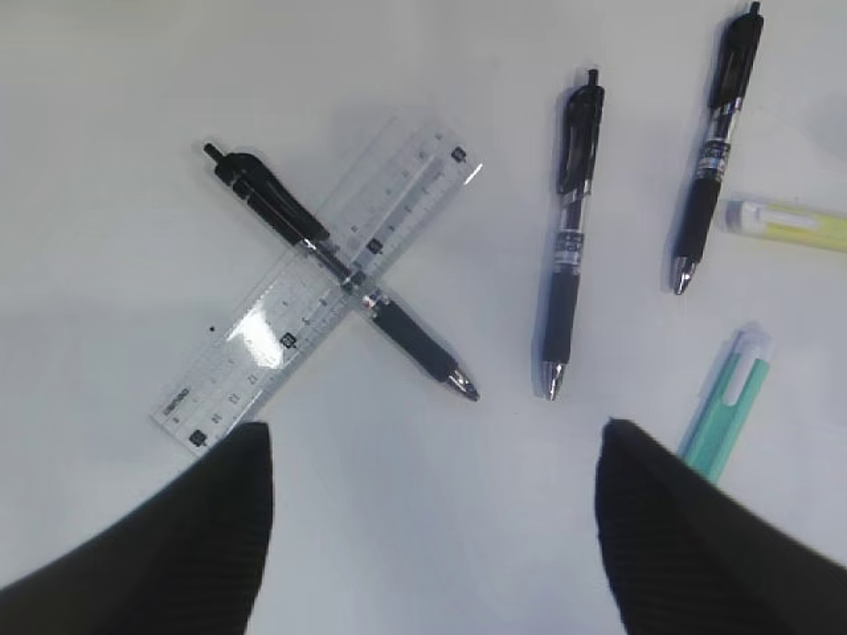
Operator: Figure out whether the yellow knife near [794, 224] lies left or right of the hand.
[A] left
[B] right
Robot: [B]
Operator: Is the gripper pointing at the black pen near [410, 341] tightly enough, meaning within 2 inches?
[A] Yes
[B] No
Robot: [A]
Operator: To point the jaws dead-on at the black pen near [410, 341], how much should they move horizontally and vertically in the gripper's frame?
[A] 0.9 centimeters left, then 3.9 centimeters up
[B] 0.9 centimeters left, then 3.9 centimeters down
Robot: [B]
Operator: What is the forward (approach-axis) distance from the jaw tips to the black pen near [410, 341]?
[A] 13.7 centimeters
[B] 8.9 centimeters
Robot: [A]
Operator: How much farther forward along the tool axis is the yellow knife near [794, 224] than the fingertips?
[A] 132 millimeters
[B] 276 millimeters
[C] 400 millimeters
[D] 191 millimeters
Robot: [D]
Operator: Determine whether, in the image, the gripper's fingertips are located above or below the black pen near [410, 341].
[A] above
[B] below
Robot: [B]
